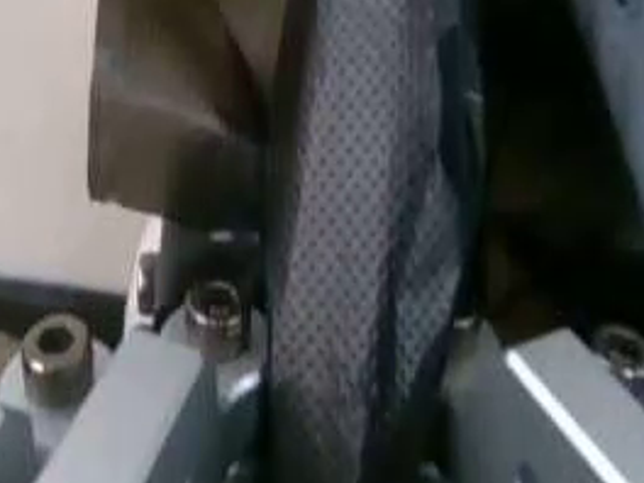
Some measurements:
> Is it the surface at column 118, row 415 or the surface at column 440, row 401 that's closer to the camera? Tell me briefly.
The surface at column 118, row 415.
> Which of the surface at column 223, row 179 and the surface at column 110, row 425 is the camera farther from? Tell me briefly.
The surface at column 223, row 179.
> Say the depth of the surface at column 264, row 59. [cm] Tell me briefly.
10.5 cm or so.
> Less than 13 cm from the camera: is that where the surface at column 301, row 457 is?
Yes
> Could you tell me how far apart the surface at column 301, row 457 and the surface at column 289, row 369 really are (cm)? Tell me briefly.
Best guess: 0.8 cm.
